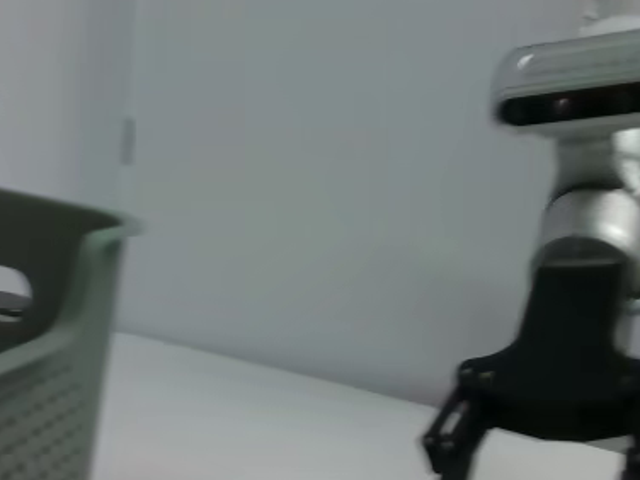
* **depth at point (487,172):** 0.915 meters
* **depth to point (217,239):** 0.968 meters
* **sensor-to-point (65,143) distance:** 0.857 meters
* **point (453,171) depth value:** 0.920 meters
